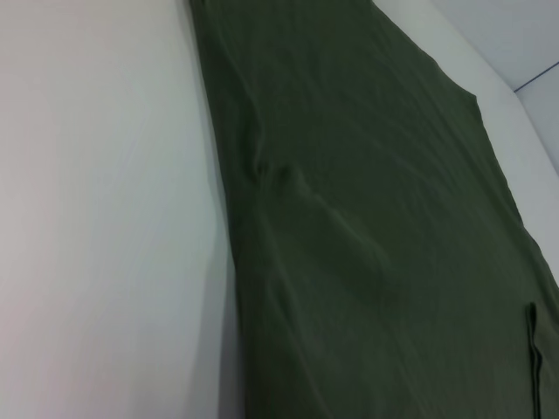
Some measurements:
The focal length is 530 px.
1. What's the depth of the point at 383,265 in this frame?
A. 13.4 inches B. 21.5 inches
A
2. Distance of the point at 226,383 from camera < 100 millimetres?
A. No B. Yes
A
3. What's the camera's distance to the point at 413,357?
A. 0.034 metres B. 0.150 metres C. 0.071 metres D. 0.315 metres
D
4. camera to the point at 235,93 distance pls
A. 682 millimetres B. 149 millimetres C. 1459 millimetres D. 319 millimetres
D
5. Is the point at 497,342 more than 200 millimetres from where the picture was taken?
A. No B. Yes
B
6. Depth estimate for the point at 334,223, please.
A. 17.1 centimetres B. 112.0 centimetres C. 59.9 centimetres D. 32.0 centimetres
D
